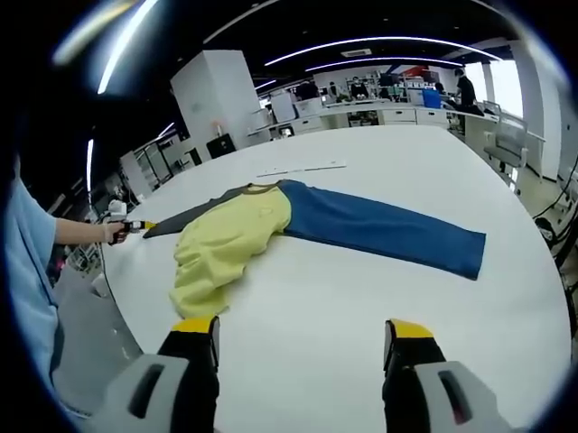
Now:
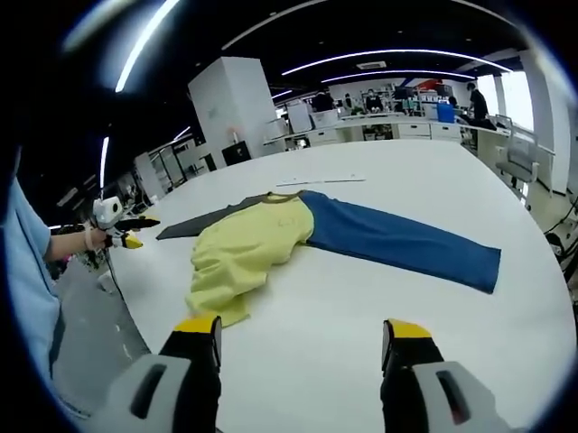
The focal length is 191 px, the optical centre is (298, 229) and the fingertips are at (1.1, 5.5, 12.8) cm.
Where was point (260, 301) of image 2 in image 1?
[239, 292]
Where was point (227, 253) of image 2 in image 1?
[207, 247]
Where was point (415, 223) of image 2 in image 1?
[393, 207]
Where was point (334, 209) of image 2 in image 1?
[312, 197]
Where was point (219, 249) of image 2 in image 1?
[200, 243]
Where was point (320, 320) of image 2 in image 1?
[296, 310]
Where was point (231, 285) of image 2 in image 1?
[211, 278]
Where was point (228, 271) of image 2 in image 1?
[207, 265]
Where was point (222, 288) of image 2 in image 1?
[203, 281]
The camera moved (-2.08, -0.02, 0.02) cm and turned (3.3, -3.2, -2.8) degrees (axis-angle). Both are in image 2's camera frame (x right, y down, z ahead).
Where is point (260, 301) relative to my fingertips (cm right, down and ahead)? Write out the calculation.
Same point in image 1: (239, 292)
Lens distortion: too large to triangulate
Depth by eye ≈ 23.9 cm
Right of the camera ≈ -5.1 cm
Down from the camera ≈ 9.6 cm
From the fingertips = (right, down, depth) - fingertips = (-5.1, 9.6, 23.9) - (1.1, 5.5, 12.8) = (-6.2, 4.1, 11.1) cm
If I closed now, would that point be between the fingertips? no
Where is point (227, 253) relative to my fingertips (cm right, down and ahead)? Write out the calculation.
Same point in image 1: (207, 247)
Lens distortion: small
Without the rotation = (207, 247) rotated by (-3.3, 3.2, 2.8) degrees = (218, 253)
Disparity in x = 218 - 227 = -9 px, too small to triangulate
Depth by eye ≈ 32.6 cm
Right of the camera ≈ -12.9 cm
Down from the camera ≈ 4.4 cm
From the fingertips = (right, down, depth) - fingertips = (-12.9, 4.4, 32.6) - (1.1, 5.5, 12.8) = (-14.0, -1.1, 19.8) cm
If I closed now, would that point be between the fingertips? no
